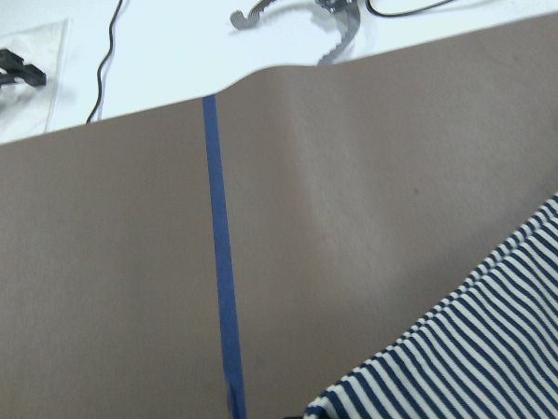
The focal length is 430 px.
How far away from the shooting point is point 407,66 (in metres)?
0.314

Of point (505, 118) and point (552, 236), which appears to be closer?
point (552, 236)

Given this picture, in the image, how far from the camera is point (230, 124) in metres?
0.325

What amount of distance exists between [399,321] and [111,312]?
168 millimetres

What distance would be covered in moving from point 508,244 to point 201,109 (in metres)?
0.236

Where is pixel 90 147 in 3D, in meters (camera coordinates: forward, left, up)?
(0.345, 0.150, 0.049)

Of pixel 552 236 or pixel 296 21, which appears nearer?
pixel 552 236

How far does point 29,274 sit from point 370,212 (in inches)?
9.06

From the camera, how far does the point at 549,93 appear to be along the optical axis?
27.3cm

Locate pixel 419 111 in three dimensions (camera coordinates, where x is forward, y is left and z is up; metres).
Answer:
(0.289, -0.093, 0.065)

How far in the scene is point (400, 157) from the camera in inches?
10.76

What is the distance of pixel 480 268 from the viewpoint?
0.671ft

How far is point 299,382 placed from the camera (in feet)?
0.709

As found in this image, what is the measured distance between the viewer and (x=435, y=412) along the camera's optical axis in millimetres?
164

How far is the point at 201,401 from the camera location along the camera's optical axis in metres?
0.222

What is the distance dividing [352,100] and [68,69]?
441 mm

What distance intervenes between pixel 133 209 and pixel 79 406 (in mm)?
127

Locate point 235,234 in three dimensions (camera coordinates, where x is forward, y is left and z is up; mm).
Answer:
(271, 27, -16)

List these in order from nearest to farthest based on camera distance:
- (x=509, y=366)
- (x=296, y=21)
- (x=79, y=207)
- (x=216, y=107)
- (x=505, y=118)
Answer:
(x=509, y=366) → (x=505, y=118) → (x=79, y=207) → (x=216, y=107) → (x=296, y=21)

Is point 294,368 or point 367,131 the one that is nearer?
point 294,368

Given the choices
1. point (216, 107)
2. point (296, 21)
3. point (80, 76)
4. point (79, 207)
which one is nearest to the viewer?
point (79, 207)

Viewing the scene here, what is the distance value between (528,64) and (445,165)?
99mm

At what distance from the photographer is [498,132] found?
0.875 ft
